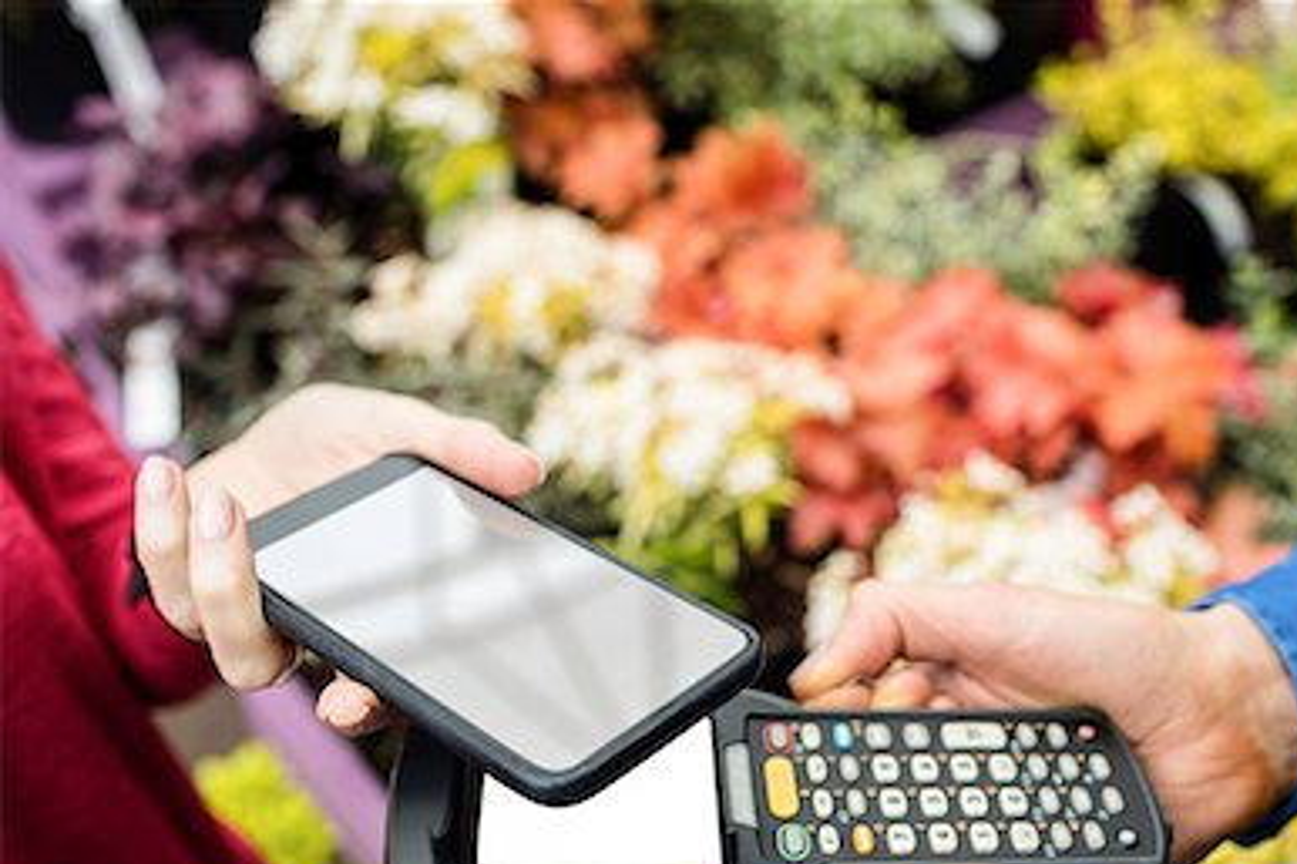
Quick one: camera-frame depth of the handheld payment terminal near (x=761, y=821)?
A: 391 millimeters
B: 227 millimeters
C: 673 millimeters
C

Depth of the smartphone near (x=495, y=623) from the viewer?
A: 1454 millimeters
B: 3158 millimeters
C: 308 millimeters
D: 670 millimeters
D

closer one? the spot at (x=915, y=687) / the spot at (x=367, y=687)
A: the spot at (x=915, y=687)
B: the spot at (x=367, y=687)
B

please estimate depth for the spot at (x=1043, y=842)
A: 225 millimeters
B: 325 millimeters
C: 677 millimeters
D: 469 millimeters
C

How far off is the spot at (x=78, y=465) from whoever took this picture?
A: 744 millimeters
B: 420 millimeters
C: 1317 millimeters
A

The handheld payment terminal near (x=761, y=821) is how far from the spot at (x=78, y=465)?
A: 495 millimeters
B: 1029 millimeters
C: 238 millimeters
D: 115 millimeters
C

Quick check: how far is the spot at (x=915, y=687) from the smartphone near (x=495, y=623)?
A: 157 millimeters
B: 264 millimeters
A

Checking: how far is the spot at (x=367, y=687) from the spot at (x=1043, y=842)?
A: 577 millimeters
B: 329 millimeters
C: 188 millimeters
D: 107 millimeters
C

